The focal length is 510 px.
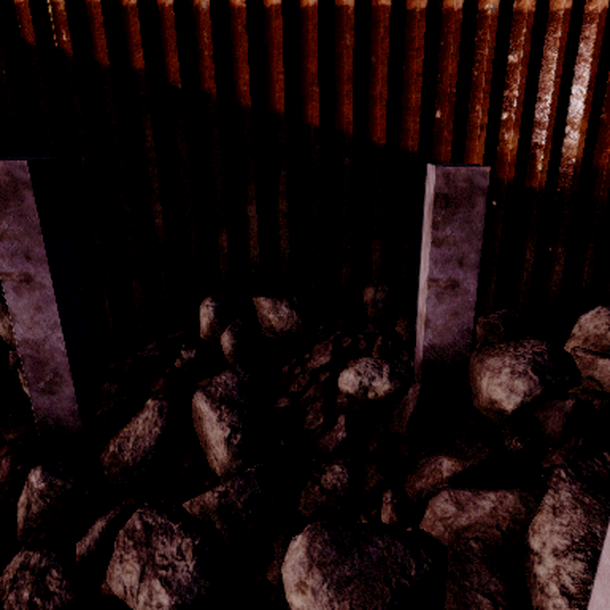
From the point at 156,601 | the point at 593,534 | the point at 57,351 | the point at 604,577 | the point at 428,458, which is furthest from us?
the point at 57,351

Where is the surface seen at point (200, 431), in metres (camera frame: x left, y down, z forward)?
(1.30, 1.62, 6.48)

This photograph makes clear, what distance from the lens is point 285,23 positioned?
294 inches

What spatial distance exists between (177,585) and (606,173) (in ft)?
26.1

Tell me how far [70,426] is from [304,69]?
5957 millimetres

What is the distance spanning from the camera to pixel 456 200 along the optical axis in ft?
18.3

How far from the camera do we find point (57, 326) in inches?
255

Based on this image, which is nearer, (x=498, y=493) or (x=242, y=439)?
(x=498, y=493)

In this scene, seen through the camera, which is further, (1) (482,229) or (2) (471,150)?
(2) (471,150)

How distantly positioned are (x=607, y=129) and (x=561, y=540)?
6495 millimetres

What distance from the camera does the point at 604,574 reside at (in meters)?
1.63

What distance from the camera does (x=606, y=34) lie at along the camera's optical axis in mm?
7114

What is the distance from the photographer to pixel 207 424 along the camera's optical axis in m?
6.16

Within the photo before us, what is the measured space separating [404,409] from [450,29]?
17.5 feet

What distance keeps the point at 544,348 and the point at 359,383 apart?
2182 mm

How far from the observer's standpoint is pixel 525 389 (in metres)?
5.09

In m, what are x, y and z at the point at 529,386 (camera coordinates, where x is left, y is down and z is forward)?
(-2.35, 0.86, 5.06)

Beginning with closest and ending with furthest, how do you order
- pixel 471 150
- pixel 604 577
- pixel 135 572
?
pixel 604 577
pixel 135 572
pixel 471 150

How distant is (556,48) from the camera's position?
719 centimetres

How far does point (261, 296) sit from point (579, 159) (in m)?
5.29

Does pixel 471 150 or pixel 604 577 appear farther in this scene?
pixel 471 150

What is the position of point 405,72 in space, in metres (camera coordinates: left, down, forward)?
(-1.50, -3.37, 7.58)

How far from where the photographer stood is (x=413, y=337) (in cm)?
746
